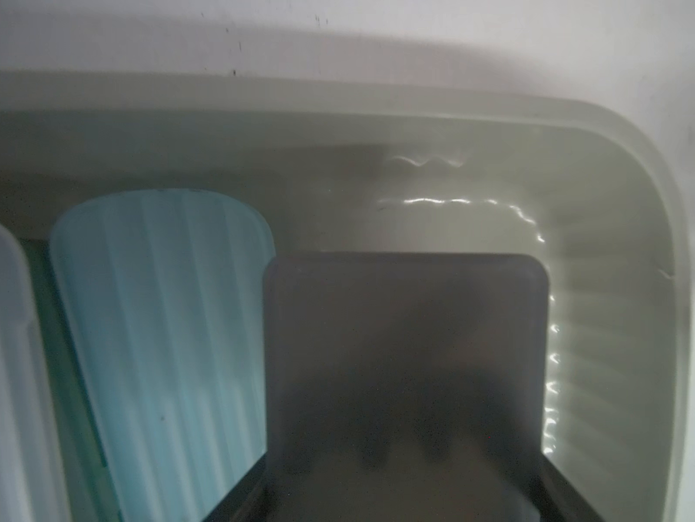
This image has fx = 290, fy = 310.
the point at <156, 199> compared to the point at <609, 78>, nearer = the point at <156, 199>
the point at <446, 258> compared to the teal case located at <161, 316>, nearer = the point at <446, 258>
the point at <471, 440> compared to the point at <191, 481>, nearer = the point at <471, 440>
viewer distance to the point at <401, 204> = 0.142 m
